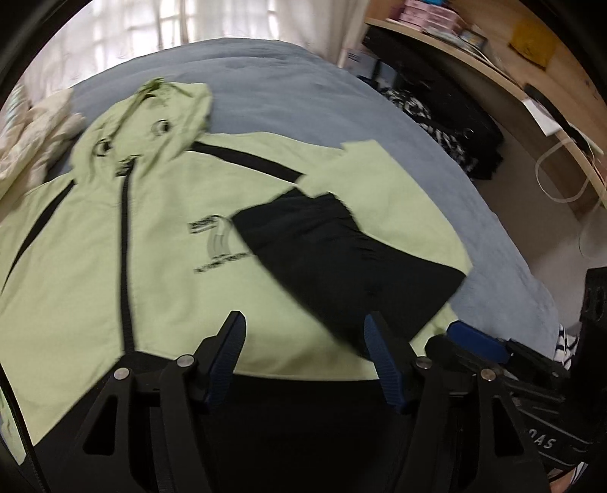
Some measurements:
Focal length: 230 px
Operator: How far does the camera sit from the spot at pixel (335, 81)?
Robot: Somewhere near 49.2 centimeters.
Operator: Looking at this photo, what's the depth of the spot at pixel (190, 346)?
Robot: Roughly 15.2 centimeters.
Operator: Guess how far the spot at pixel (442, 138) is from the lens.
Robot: 60.9 centimeters.
